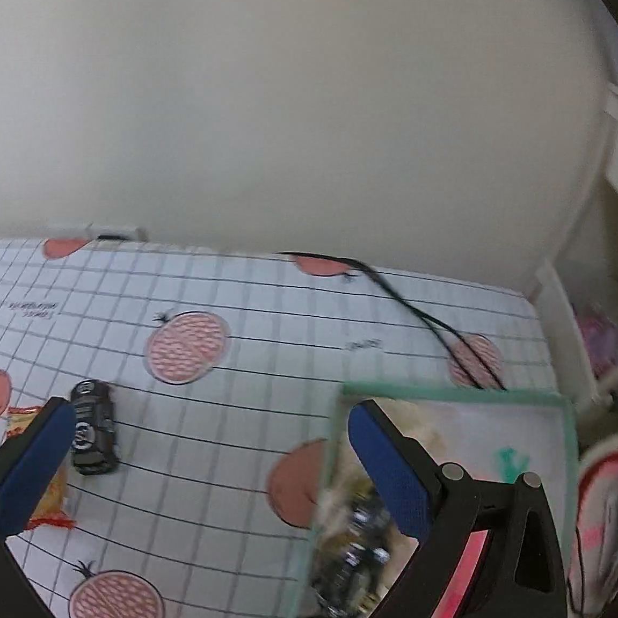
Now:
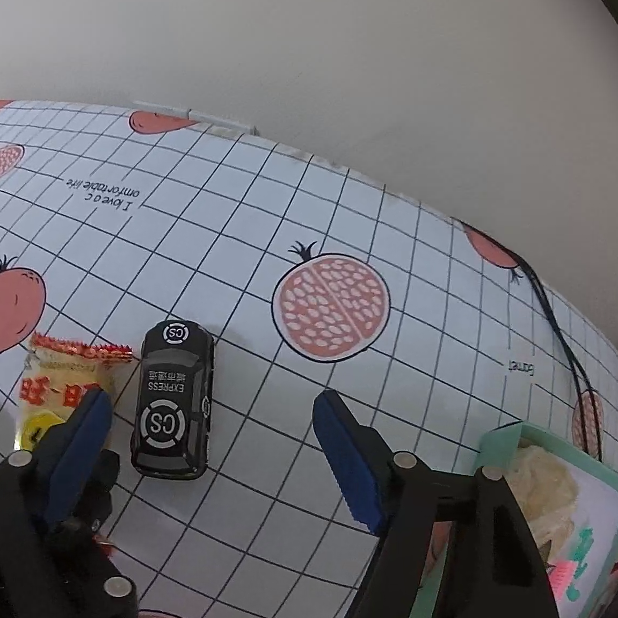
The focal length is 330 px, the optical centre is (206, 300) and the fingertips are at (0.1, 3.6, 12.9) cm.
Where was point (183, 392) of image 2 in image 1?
[91, 416]
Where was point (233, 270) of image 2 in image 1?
[120, 342]
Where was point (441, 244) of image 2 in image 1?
[270, 278]
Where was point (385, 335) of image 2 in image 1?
[226, 356]
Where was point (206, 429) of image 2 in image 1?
[113, 438]
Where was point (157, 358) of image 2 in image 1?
[76, 402]
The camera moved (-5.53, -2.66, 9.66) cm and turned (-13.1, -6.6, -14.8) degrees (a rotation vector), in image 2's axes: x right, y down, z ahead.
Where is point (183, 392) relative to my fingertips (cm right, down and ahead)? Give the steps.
Match in image 1: (91, 416)
Lens distortion: too large to triangulate
Depth by eye ≈ 12.8 cm
Right of the camera = (x - centre x) * depth / focal length = (183 - 206) * 12.8 / 330 = -0.9 cm
Down from the camera = (y - centre y) * depth / focal length = (392 - 300) * 12.8 / 330 = 3.6 cm
From the fingertips = (right, down, depth) - fingertips = (-0.9, 3.6, 12.8) - (0.1, 3.6, 12.9) = (-1.0, 0.0, -0.1) cm
Between the fingers? yes
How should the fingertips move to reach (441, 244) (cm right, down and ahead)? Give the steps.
Match in image 1: (270, 278)
Lens distortion: too large to triangulate
Depth by eye ≈ 17.9 cm
Right of the camera ≈ 15.9 cm
Down from the camera ≈ -3.8 cm
From the fingertips = (right, down, depth) - fingertips = (15.9, -3.8, 17.9) - (0.1, 3.6, 12.9) = (15.8, -7.4, 5.0) cm
Between the fingers? no
